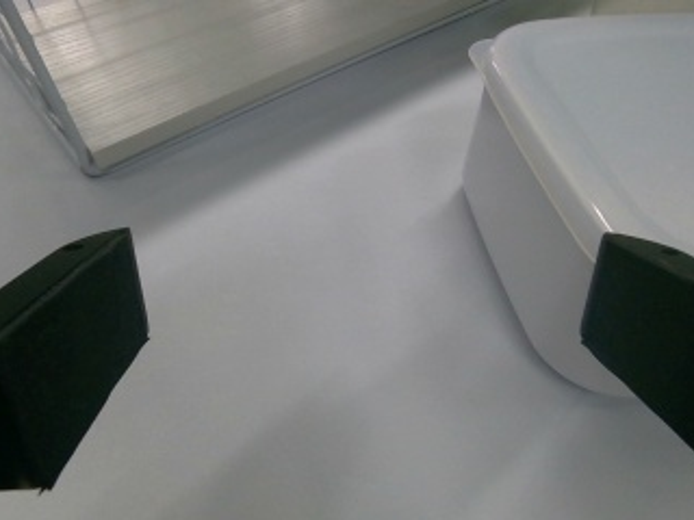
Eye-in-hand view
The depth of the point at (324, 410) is 0.147 m.
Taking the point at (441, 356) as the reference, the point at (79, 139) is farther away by 0.036 m.
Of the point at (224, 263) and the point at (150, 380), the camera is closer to the point at (150, 380).
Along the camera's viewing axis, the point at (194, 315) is 0.166 m out.
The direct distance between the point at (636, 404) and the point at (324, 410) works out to 0.100 m.
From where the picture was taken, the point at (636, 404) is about 0.152 m away.
